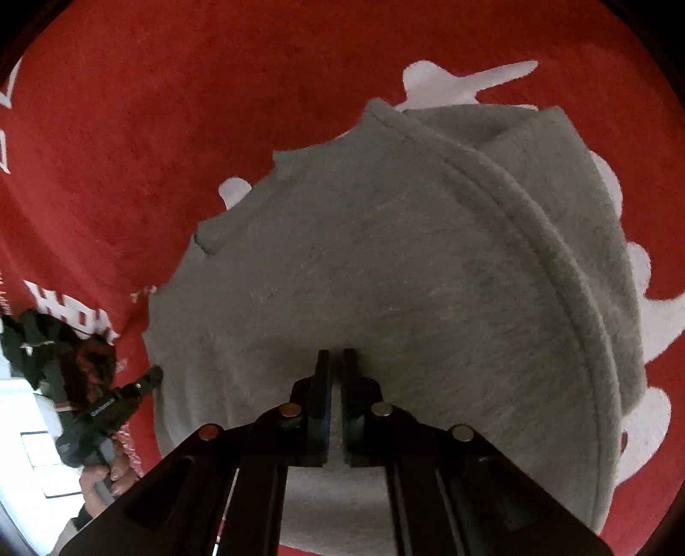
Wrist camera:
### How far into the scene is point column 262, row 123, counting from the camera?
163 mm.

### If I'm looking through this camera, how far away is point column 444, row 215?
111 mm.

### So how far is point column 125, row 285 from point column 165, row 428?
216 mm.

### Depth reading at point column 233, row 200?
224 mm.

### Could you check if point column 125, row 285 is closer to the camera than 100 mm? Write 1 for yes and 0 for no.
0

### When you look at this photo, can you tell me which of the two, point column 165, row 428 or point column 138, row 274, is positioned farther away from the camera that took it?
Point column 138, row 274.

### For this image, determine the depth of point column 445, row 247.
108 mm.

